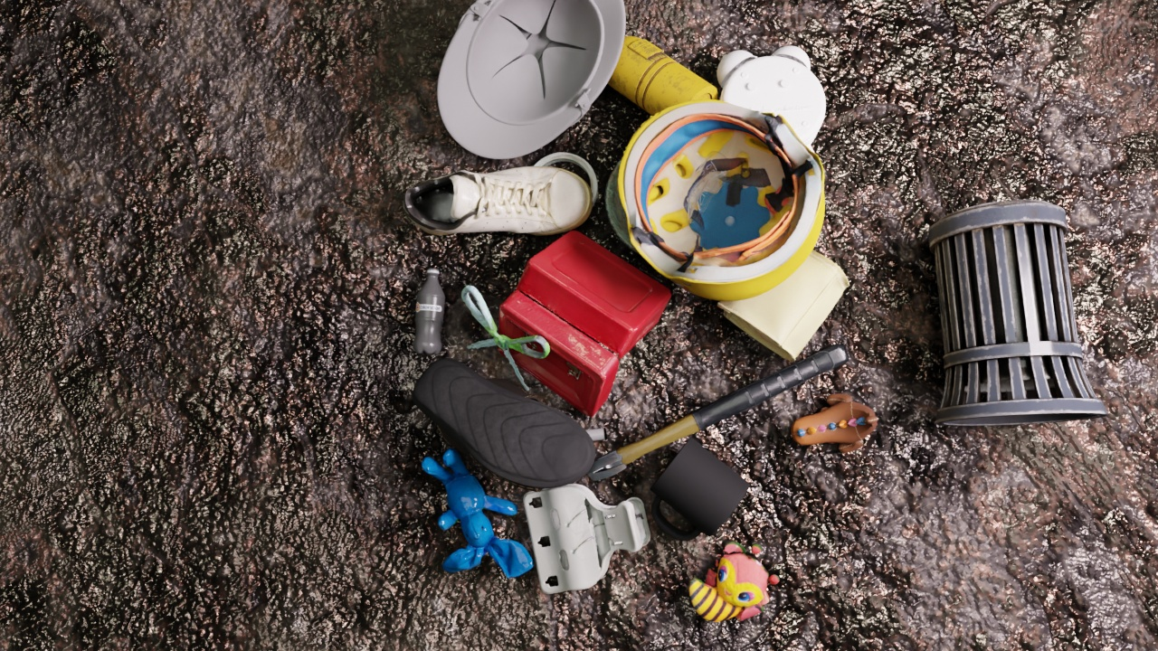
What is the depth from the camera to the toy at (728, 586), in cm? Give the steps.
Edge pixels: (760, 547), (697, 614)
Actual size across the view ~ 10.6 cm
Size in pixels = sqrt((760 - 697)**2 + (614 - 547)**2) = 92 px
Focal length ~ 830 px
Depth = focal length * actual size / size in pixels = 830 * 10.6 / 92 = 95.6 cm
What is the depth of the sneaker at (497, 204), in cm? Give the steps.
Edge pixels: (404, 200), (591, 200)
Actual size across the view ~ 22.9 cm
Size in pixels = 591 - 404 = 187 px
Depth = focal length * actual size / size in pixels = 830 * 22.9 / 187 = 101.6 cm
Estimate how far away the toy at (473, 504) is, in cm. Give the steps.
Edge pixels: (448, 449), (473, 568)
Actual size across the view ~ 14.8 cm
Size in pixels = sqrt((473 - 448)**2 + (568 - 449)**2) = 122 px
Depth = focal length * actual size / size in pixels = 830 * 14.8 / 122 = 100.7 cm
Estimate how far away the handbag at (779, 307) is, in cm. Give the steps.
Edge pixels: (817, 251), (753, 338)
Actual size across the view ~ 12.7 cm
Size in pixels = sqrt((817 - 753)**2 + (338 - 251)**2) = 108 px
Depth = focal length * actual size / size in pixels = 830 * 12.7 / 108 = 97.6 cm
